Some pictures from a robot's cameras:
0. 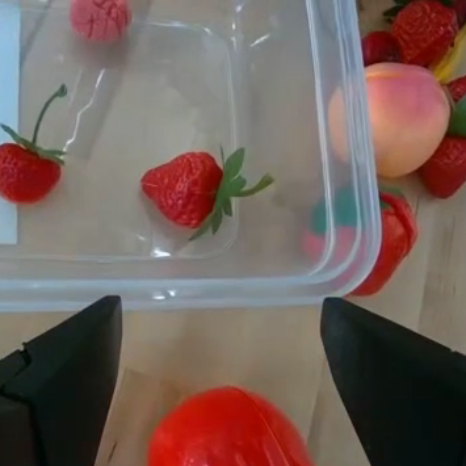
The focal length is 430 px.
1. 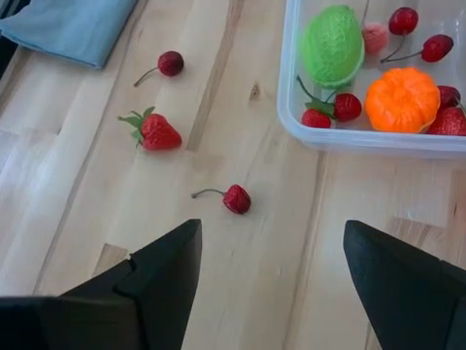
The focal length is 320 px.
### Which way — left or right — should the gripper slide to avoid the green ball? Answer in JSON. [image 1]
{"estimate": "left"}

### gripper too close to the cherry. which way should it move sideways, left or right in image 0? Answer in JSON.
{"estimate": "right"}

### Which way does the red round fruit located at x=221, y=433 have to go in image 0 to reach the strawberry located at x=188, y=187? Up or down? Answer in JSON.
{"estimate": "up"}

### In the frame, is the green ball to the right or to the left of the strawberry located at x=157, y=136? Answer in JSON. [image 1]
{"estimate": "right"}

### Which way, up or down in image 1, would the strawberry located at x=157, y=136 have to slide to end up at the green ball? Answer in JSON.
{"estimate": "up"}

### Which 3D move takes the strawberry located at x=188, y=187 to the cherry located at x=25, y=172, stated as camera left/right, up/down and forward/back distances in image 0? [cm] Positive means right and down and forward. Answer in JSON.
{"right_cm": -6.4, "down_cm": -0.5, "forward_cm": -0.5}

